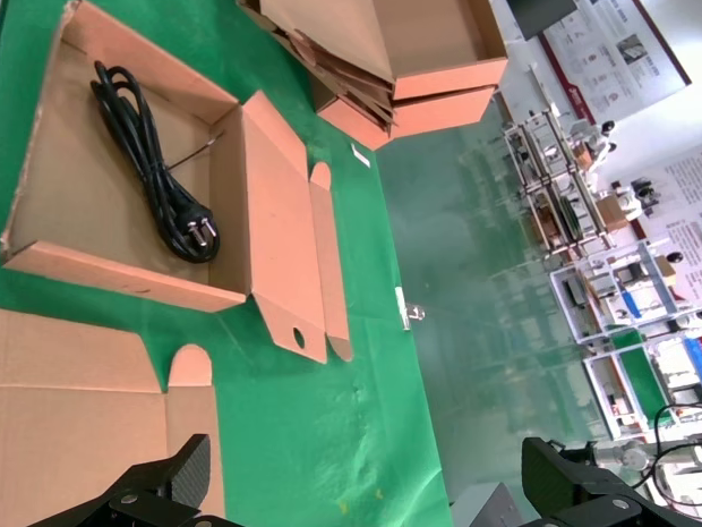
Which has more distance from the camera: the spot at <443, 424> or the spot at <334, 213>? spot at <443, 424>
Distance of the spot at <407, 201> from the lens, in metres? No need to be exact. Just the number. 2.7
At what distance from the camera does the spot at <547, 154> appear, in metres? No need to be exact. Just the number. 4.9
